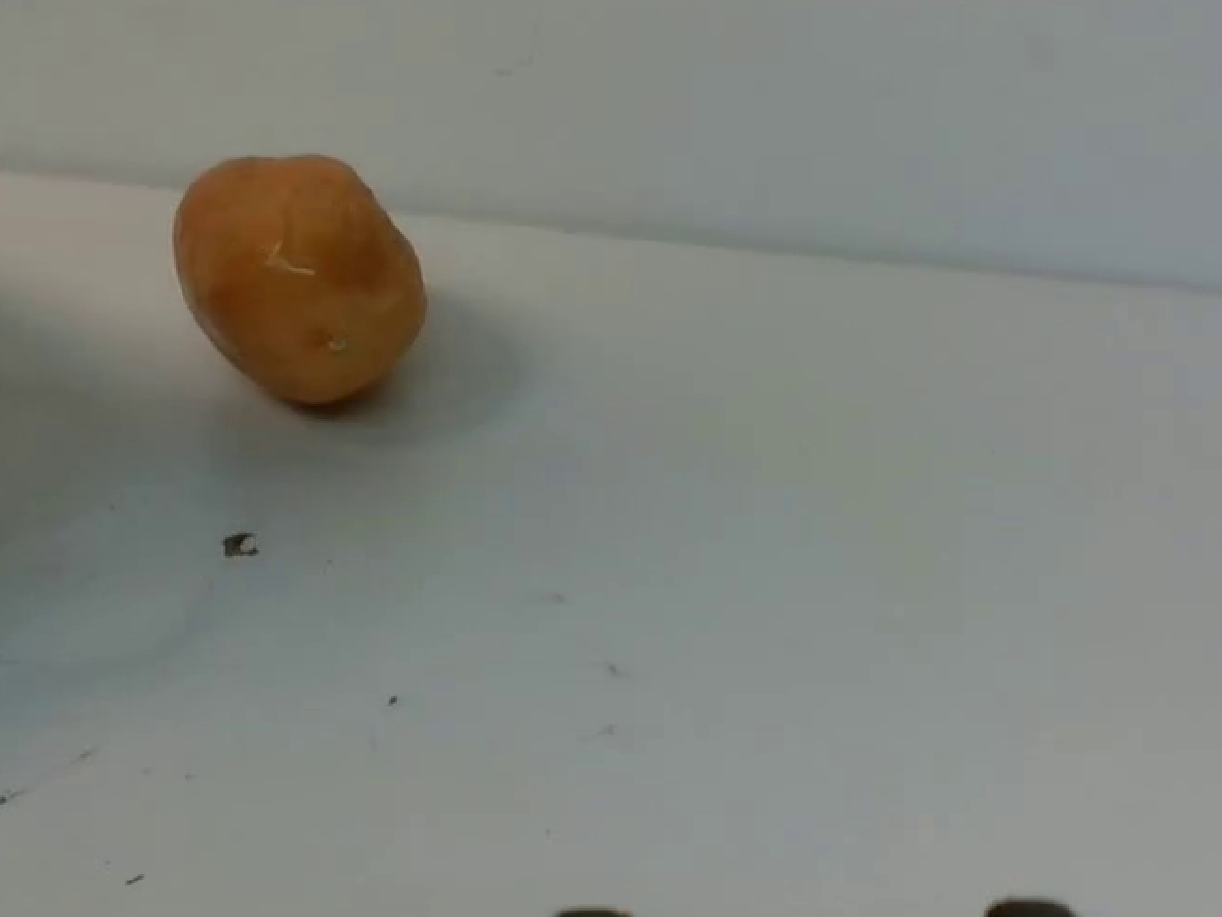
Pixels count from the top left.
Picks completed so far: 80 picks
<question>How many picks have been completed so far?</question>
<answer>80 picks have been completed so far.</answer>
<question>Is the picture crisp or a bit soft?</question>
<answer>The picture is a bit soft, with little fine detail.</answer>
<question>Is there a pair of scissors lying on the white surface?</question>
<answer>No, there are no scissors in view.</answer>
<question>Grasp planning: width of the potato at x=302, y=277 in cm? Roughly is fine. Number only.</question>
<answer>6</answer>
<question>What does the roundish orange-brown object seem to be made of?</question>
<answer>It looks like a potato or similar vegetable, though it could be a plastic imitation.</answer>
